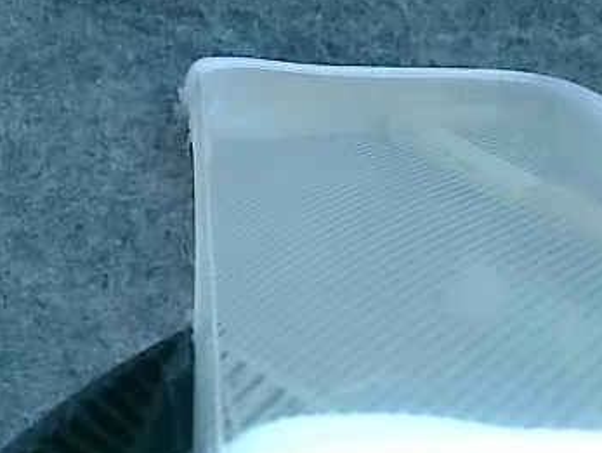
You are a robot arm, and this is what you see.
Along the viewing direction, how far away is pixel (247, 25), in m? 0.273 m, roughly.
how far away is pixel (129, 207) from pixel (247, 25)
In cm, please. ~7.5 cm
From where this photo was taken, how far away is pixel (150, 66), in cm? Roughly 27.0 cm from the viewpoint.
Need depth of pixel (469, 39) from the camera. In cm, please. It's roughly 28.0 cm from the lens.
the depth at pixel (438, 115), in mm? The depth is 265 mm.
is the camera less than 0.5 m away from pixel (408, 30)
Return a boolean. true
